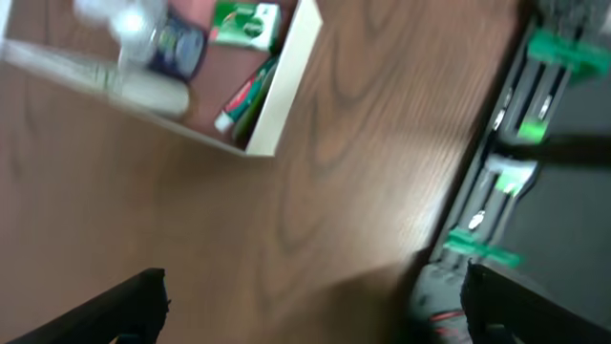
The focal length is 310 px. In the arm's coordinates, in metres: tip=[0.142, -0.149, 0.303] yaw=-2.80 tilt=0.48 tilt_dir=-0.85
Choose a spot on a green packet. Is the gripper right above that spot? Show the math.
Green packet: pixel (244, 22)
Where the gripper would land: (353, 195)
Error right in the image ≈ -0.136 m
Error up in the image ≈ 0.220 m
Image right, in the arm's axes = (cos(yaw), sin(yaw)) = (cos(-2.80), sin(-2.80)) = (-0.942, -0.335)
Image up, in the arm's axes = (-sin(yaw), cos(yaw)) = (0.335, -0.942)
Move = error right * image right + error up * image up = -0.136 * (-0.942, -0.335) + 0.220 * (0.335, -0.942) = (0.202, -0.162) m
New position = tip + move = (0.142, -0.149) + (0.202, -0.162) = (0.344, -0.311) m
Length of the move = sqrt(0.202^2 + (-0.162)^2) = 0.259 m
Lined up (within 0.02 m)? 0.259 >= 0.02, so no
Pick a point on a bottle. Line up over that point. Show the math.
Bottle: pixel (162, 42)
Where the gripper would land: (353, 195)
Error right in the image ≈ -0.212 m
Error up in the image ≈ 0.178 m
Image right, in the arm's axes = (cos(yaw), sin(yaw)) = (cos(-2.80), sin(-2.80)) = (-0.942, -0.335)
Image up, in the arm's axes = (-sin(yaw), cos(yaw)) = (0.335, -0.942)
Move = error right * image right + error up * image up = -0.212 * (-0.942, -0.335) + 0.178 * (0.335, -0.942) = (0.259, -0.097) m
New position = tip + move = (0.142, -0.149) + (0.259, -0.097) = (0.401, -0.246) m
Length of the move = sqrt(0.259^2 + (-0.097)^2) = 0.277 m
Already lined up (within 0.02 m)? 0.277 >= 0.02, so no
